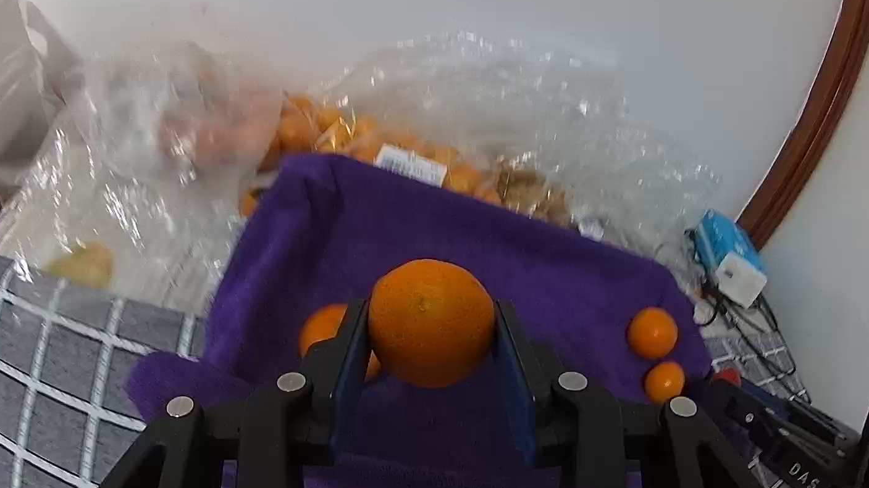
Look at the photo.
Q: Which is it for the purple towel seen at (335, 223) to reach the large orange seen at (431, 314): farther from the camera, or closer to it?
A: closer
Q: In the displayed image, does the purple towel seen at (335, 223) lie down or up relative to the large orange seen at (431, 314)?
A: up
Q: Is the large orange seen at (431, 314) more than 6.3 cm wide? (yes/no)
A: No.
